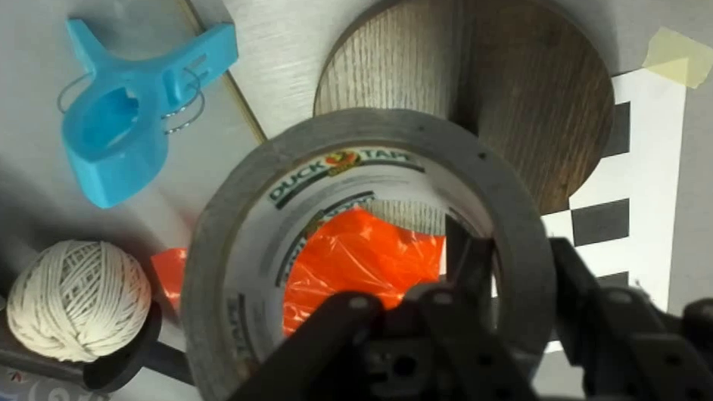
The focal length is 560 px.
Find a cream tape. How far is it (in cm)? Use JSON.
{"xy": [680, 58], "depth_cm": 31.3}
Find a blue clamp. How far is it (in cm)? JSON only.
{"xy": [138, 92], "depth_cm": 23.6}
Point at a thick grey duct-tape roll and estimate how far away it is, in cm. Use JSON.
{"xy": [361, 154], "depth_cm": 16.9}
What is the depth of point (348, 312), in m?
0.120
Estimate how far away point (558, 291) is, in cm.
14.3
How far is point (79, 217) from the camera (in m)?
0.375
